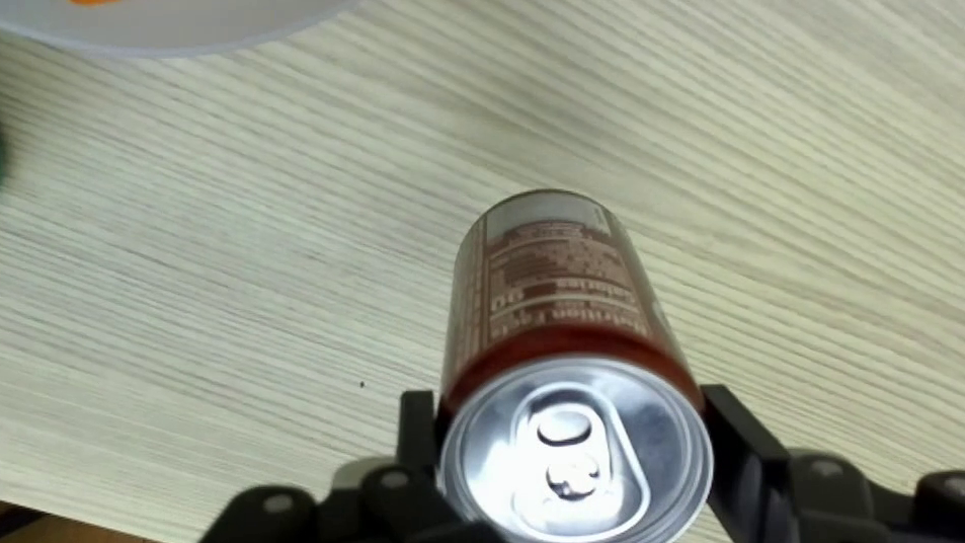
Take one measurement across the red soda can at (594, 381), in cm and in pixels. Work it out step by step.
Real size ≈ 4.9 cm
Opposite edges: (443, 379), (696, 383)
Size in the image = √((696 − 443)² + (383 − 379)²) = 253 px
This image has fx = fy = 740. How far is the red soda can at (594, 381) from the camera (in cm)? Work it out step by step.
Depth = focal length × real size ÷ size in the image = 740 × 4.9 ÷ 253 = 14.3 cm
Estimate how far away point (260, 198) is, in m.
0.284
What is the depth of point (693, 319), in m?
0.322
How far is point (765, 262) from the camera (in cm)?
30.8
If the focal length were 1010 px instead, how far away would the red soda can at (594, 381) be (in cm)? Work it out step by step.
Depth = focal length × real size ÷ size in the image = 1010 × 4.9 ÷ 253 = 19.6 cm
